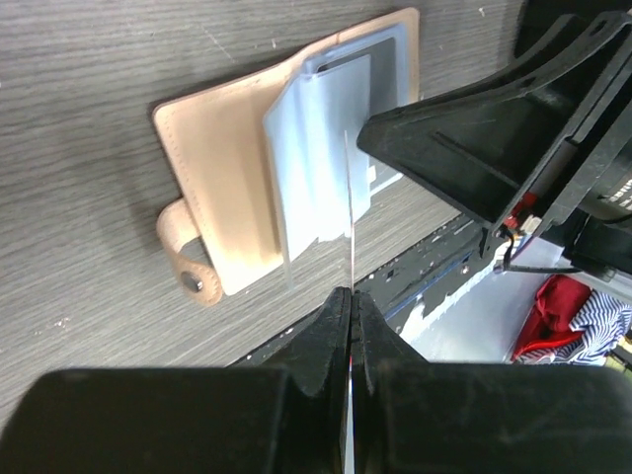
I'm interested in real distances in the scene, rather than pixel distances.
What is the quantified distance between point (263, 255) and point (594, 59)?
0.180 m

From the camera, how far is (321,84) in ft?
0.673

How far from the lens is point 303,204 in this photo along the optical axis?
233 mm

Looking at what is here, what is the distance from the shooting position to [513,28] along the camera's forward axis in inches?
12.63

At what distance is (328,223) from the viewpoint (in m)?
0.261

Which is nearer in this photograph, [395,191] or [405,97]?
[405,97]

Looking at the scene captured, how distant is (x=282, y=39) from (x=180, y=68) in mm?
50

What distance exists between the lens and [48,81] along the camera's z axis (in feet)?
0.468

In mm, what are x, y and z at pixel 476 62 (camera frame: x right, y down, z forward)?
(119, -130, 307)

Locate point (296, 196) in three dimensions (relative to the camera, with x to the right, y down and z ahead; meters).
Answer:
(-0.009, -0.021, 0.226)

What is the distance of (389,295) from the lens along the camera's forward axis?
0.371m

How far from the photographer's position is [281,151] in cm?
20.9

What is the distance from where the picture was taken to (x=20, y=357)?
0.175 meters

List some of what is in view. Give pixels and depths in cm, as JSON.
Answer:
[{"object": "card holder", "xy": [224, 168], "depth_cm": 19.6}]

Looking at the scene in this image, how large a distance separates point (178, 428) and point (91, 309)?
0.177 m

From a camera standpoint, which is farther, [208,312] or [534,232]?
[208,312]

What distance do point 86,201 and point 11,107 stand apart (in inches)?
1.53
